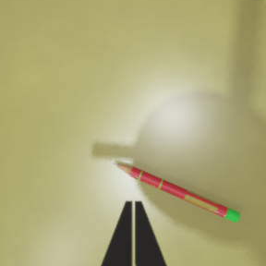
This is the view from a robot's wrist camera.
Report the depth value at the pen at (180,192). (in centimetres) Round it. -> It's about 22 centimetres away.
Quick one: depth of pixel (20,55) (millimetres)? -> Close to 235 millimetres.
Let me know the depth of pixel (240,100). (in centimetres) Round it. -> I'd say 22 centimetres.
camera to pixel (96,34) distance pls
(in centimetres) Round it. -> I'd estimate 22 centimetres.
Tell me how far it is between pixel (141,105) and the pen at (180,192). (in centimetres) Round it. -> Close to 7 centimetres.
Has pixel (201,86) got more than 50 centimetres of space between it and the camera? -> No
